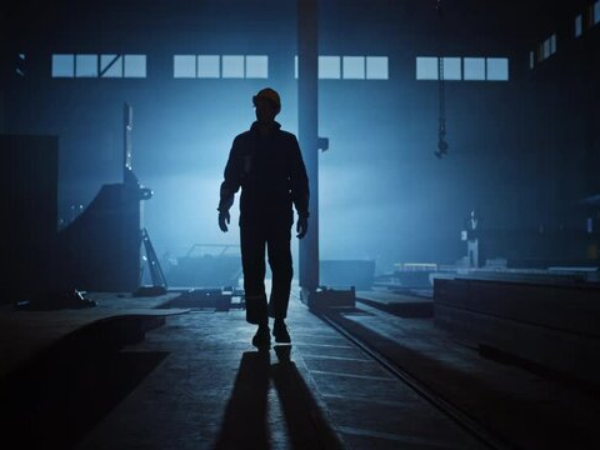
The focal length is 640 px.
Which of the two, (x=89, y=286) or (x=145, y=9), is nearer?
(x=89, y=286)

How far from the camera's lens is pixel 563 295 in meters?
2.87

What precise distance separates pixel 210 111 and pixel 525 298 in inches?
757

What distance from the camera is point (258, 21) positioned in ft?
67.6

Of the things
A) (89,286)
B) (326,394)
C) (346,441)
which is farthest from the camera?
(89,286)

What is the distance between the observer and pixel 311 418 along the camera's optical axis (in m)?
2.07

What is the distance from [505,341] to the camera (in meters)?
3.55

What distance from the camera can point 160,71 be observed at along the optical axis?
68.6ft

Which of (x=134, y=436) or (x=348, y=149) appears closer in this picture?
(x=134, y=436)

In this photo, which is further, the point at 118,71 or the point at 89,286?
the point at 118,71

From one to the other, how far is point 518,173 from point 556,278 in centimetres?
1554

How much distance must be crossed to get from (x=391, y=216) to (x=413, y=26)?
6644mm

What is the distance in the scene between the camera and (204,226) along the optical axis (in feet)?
76.9

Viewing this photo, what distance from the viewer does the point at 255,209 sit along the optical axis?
12.3ft

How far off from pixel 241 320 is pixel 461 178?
59.5 ft

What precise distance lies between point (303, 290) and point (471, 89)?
15319mm

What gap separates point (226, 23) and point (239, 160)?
17.9 metres

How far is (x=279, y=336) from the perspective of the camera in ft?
12.7

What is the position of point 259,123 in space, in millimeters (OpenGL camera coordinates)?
(-248, 620, -3885)

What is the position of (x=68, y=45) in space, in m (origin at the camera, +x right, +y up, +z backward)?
(-7.53, 5.82, -20.67)

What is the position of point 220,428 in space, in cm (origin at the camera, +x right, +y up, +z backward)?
(-24, -62, -196)

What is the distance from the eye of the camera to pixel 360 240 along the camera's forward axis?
78.1ft

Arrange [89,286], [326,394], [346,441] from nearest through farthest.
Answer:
[346,441], [326,394], [89,286]
